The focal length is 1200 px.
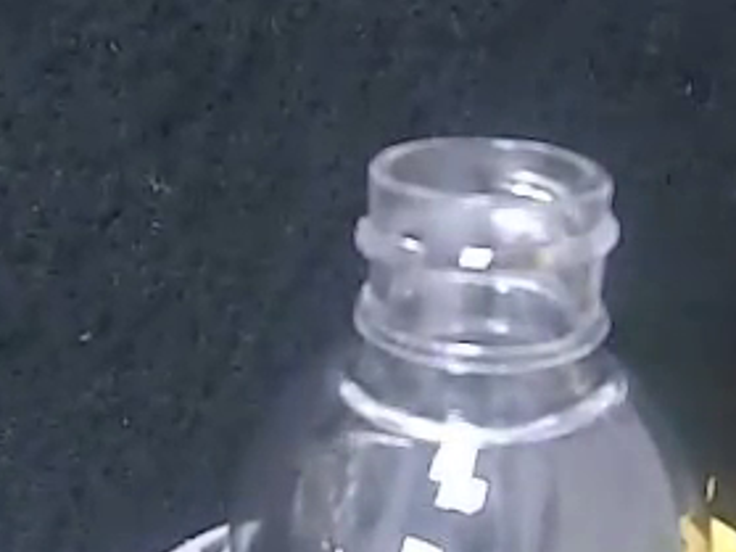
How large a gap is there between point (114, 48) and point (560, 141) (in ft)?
0.241

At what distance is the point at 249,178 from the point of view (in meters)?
0.195

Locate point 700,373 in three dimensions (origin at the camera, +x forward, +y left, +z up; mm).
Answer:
(186, -52, -15)

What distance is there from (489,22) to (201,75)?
4.8cm

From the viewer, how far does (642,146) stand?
0.198 meters

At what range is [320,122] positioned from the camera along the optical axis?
0.198 metres

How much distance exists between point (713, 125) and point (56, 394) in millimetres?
114

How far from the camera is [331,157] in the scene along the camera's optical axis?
19.6cm

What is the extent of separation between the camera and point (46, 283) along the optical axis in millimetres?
188

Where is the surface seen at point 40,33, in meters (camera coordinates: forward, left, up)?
(0.202, 0.052, 0.039)

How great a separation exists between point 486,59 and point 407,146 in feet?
0.071

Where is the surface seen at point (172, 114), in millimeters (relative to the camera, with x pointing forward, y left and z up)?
(198, 31, 25)

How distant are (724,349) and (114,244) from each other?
0.097m

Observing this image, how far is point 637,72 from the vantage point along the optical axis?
0.203m

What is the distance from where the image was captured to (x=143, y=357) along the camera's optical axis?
0.185 meters

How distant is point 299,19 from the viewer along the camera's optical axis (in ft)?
0.669

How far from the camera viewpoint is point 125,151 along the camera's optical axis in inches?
7.71

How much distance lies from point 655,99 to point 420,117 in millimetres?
39
